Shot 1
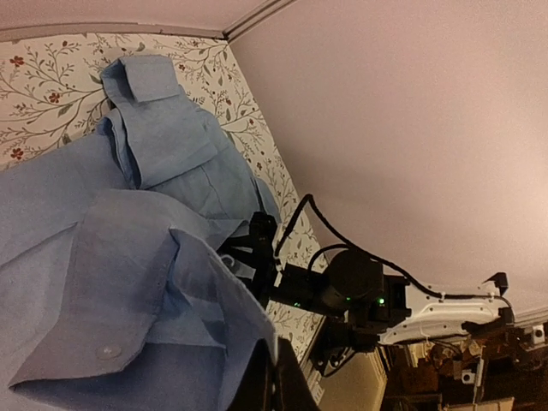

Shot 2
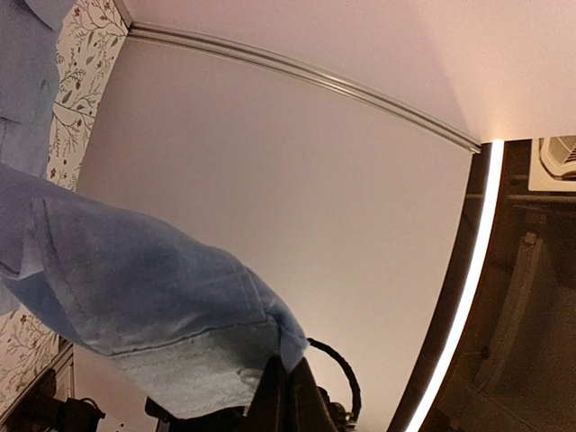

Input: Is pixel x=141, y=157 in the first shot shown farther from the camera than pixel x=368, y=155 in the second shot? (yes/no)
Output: No.
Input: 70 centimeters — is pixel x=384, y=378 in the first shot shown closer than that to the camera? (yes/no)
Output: No.
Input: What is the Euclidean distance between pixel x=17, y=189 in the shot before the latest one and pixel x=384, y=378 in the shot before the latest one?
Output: 122.1 centimeters.
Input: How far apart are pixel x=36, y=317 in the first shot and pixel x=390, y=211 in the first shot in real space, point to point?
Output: 70.9 centimeters.
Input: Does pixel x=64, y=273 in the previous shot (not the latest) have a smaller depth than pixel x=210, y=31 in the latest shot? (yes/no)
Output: Yes.
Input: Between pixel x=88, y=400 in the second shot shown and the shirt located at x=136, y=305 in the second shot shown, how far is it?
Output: 82.9 centimeters.
